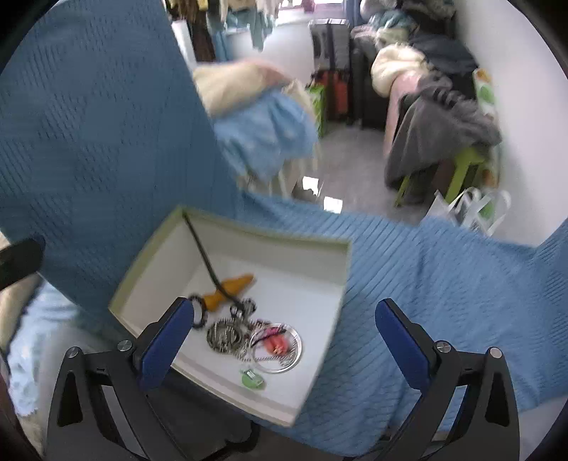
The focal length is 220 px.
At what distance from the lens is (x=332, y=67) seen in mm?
1143

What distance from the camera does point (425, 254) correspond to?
0.959 ft

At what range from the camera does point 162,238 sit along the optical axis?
0.270 m

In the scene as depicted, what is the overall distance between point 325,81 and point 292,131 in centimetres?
108.0

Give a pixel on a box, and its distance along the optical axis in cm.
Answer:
(309,245), 22.8 cm

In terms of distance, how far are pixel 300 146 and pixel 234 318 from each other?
0.545m

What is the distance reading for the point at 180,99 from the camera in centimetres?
25.2

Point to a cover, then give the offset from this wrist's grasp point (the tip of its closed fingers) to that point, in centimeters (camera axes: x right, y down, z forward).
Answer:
[426,284], offset (21.1, 3.5, 13.4)

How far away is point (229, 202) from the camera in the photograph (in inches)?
16.04

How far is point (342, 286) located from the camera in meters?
0.287

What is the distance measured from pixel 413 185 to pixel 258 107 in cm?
68.4

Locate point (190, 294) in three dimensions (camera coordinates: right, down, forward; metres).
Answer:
(-0.146, 0.094, 0.317)

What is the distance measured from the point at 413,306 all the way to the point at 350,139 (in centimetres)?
136.4

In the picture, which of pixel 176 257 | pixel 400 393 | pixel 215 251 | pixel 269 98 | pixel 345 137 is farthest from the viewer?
pixel 345 137

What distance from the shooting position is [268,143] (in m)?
0.506

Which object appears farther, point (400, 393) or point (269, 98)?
point (269, 98)

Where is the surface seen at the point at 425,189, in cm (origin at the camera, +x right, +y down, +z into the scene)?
(65.4, -21.2, 82.1)

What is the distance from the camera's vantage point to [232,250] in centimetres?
32.2

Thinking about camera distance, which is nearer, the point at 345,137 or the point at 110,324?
the point at 110,324
